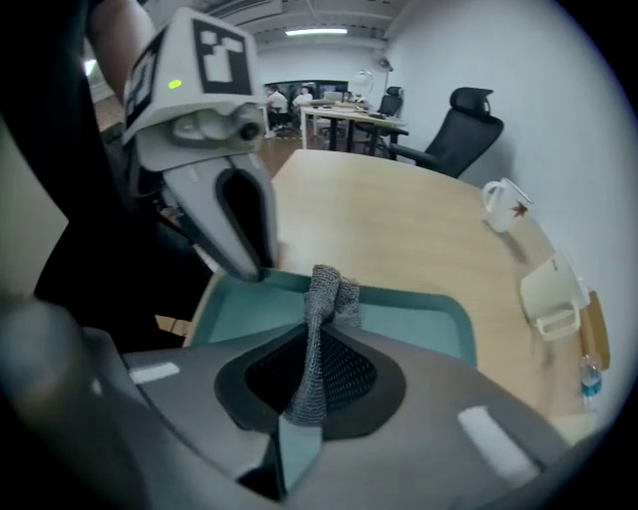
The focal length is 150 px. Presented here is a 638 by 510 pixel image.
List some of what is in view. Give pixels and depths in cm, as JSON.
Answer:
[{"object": "teal tray", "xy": [425, 321], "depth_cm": 11.6}, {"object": "grey cloth", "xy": [324, 290], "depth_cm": 11.7}]

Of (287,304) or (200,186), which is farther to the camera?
(287,304)

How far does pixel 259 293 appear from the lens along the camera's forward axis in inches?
5.28

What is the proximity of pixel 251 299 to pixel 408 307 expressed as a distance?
0.148 m

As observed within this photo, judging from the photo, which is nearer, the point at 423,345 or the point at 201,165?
the point at 201,165

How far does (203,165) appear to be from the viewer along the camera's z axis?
75mm

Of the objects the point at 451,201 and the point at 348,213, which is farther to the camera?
the point at 451,201

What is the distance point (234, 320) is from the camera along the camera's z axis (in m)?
0.119

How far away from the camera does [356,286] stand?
5.11 inches

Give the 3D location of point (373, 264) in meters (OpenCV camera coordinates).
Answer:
(0.061, 0.015, 0.155)

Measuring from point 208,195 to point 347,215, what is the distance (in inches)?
6.40

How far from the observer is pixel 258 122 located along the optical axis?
0.081 m

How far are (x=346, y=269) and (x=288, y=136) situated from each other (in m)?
3.964

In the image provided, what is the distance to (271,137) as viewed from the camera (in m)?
3.054

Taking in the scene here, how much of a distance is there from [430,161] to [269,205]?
0.696 m

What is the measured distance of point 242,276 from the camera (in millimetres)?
112

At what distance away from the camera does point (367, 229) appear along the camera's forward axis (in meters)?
0.184

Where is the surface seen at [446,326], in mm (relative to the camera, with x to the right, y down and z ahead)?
(126, 74, 110)
